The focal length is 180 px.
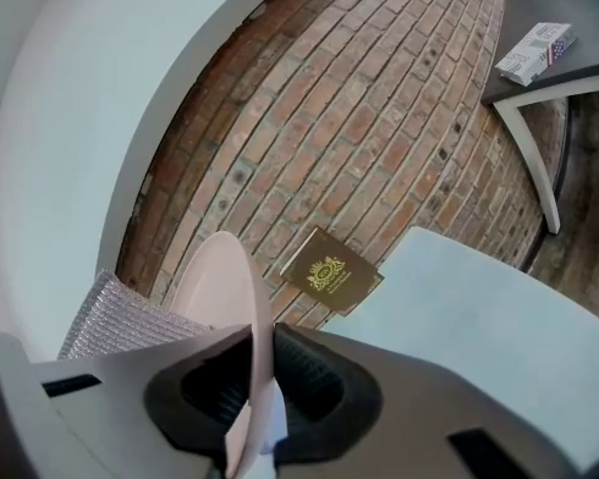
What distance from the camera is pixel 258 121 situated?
39.8cm

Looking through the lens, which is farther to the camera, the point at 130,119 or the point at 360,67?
the point at 360,67

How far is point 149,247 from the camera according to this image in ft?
1.553

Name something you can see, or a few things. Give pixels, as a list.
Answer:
- scrubber [119, 315]
- plate [229, 286]

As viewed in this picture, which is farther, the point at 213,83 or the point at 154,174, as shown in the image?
the point at 154,174

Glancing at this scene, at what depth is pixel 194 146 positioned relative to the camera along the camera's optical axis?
1.318ft

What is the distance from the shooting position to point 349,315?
49.1 centimetres

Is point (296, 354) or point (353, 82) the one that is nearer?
point (296, 354)

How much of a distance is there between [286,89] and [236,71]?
14.4 cm

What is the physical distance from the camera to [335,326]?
0.508m

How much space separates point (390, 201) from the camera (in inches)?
18.40

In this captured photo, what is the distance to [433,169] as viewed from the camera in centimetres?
44.9

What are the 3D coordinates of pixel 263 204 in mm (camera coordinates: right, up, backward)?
(-90, 88, -456)

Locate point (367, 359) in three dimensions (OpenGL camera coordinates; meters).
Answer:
(0.029, -0.049, -0.069)

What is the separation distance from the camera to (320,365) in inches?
2.84

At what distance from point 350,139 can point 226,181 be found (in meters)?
0.326

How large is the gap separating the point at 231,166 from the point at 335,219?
11.62 inches

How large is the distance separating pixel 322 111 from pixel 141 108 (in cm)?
41.0
